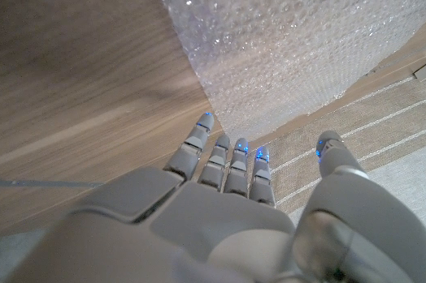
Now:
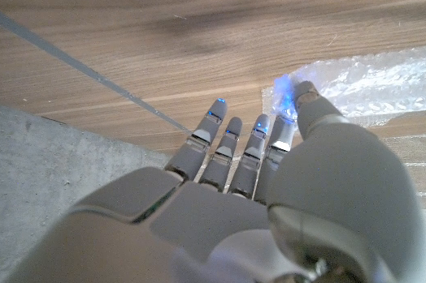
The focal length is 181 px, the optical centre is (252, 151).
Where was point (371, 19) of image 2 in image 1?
out of view
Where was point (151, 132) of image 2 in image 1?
[42, 208]
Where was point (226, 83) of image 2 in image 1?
[113, 99]
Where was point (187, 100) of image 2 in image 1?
[62, 146]
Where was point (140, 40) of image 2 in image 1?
out of view
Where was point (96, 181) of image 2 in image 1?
out of view
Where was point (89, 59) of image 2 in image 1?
out of view
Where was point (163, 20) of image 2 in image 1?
out of view
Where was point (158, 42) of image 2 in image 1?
out of view
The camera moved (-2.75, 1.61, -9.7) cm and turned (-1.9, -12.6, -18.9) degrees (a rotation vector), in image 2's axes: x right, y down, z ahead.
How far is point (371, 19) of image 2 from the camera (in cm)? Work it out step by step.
In image 1: out of view, so can't triangulate
Depth by eye ≈ 19.4 cm
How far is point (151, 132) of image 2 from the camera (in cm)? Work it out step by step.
In image 1: (42, 208)
Lens distortion: small, but non-square pixels can throw off triangulation
Depth by eye ≈ 49.6 cm
